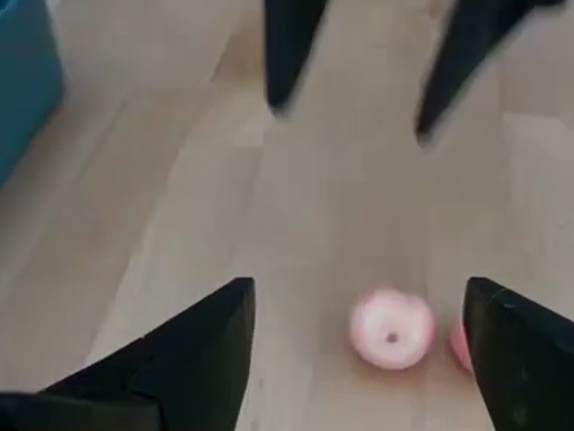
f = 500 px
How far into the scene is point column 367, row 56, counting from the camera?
34.2 cm

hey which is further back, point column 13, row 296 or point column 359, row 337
Point column 13, row 296

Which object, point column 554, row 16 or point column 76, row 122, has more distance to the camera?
Point column 554, row 16

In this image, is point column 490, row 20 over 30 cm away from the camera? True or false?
False

